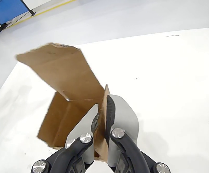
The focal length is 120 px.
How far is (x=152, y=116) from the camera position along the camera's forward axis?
9.15 inches

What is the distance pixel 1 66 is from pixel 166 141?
2772 mm

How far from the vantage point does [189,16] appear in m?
1.28

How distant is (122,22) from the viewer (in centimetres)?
159.7

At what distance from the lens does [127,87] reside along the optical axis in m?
0.29

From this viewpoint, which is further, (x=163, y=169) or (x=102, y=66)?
(x=102, y=66)

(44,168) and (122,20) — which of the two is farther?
(122,20)

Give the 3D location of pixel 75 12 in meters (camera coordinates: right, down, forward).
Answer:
(-0.512, -1.270, 2.265)

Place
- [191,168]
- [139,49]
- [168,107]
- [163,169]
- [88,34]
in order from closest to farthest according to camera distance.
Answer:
1. [163,169]
2. [191,168]
3. [168,107]
4. [139,49]
5. [88,34]

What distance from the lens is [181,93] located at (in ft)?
0.78

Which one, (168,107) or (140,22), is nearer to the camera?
(168,107)

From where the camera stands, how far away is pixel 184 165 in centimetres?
17.0

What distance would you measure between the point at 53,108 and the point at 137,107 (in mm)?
162

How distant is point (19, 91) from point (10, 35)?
3.28 metres

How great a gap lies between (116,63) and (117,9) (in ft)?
5.88

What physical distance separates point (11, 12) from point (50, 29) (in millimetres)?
1691

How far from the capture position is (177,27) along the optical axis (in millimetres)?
1253

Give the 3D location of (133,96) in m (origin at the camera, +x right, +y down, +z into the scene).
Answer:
(0.061, 0.022, 0.273)

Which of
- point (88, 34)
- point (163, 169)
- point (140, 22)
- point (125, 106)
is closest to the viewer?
point (163, 169)

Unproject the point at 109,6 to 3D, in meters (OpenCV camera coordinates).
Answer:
(0.050, -1.168, 1.946)

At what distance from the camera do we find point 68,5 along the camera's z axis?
255.1 cm

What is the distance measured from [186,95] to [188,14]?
149.9 centimetres

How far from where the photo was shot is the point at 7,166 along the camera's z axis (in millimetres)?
291
